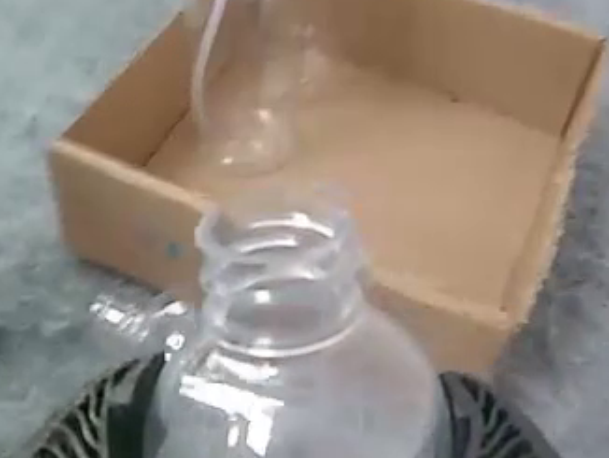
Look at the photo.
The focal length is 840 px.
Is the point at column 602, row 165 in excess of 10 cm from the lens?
Yes
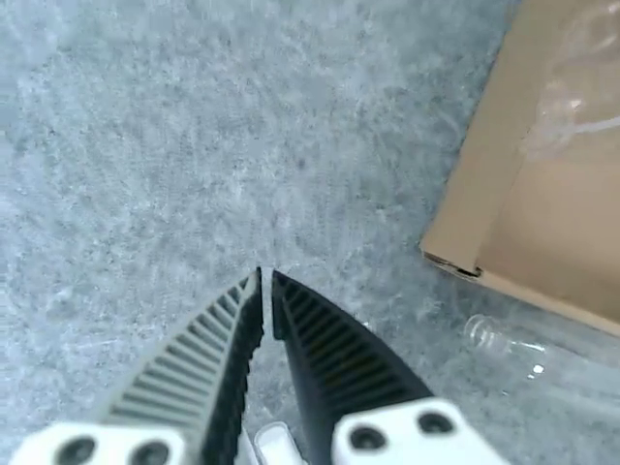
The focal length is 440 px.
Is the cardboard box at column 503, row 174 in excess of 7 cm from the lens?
Yes
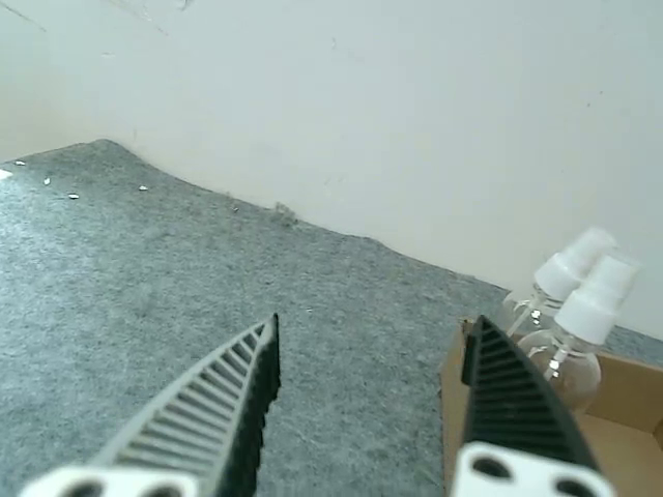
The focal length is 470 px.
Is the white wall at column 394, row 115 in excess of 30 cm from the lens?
Yes
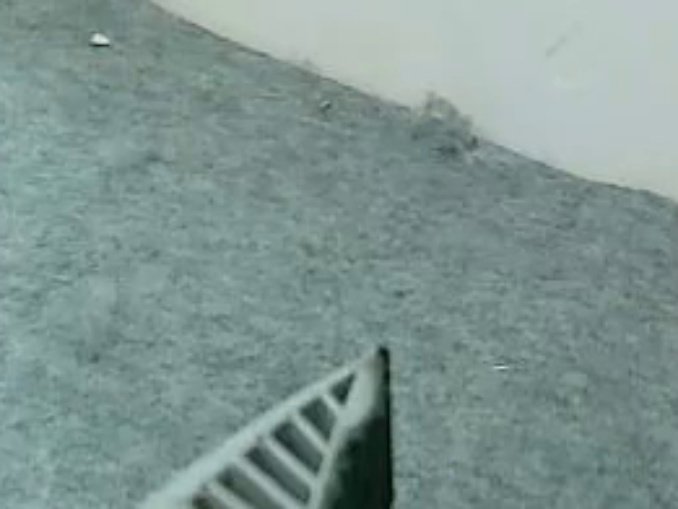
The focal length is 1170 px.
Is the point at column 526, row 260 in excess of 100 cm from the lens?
No
